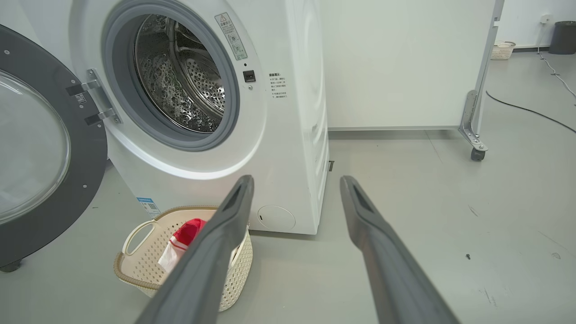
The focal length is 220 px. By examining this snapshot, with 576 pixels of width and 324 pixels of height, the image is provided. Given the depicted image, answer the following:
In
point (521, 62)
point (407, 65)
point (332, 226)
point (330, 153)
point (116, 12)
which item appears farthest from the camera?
point (521, 62)

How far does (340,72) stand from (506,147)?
0.831 meters

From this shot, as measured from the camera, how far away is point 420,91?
95.4 cm

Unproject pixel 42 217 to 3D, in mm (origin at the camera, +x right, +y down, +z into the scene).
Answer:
(-519, 87, 448)

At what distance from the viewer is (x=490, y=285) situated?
0.505 metres

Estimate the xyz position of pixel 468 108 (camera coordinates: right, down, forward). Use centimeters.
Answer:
(81.7, -30.5, 94.2)

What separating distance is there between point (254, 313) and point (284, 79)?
1.782ft

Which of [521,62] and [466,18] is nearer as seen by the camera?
[466,18]

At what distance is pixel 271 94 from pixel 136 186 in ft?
1.903

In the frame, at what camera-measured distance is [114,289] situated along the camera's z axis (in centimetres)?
64.2

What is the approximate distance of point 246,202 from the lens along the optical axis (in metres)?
0.099

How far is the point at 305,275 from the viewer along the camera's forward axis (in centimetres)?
60.1

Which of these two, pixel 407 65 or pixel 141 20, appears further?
pixel 407 65

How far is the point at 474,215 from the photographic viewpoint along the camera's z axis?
68.1 centimetres

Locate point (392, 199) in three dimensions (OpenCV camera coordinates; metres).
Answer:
(0.396, 0.081, 0.801)

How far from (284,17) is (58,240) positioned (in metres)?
1.183

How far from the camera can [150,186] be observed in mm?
703

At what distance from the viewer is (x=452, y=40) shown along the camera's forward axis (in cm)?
81.8

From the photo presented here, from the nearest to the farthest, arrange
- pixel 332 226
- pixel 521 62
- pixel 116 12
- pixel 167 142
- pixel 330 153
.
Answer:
pixel 116 12
pixel 167 142
pixel 332 226
pixel 330 153
pixel 521 62

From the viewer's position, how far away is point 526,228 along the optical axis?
23.98 inches

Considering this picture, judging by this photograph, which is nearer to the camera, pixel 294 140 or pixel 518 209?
pixel 294 140

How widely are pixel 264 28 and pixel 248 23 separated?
0.030m

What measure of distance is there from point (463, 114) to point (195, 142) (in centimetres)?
113.3
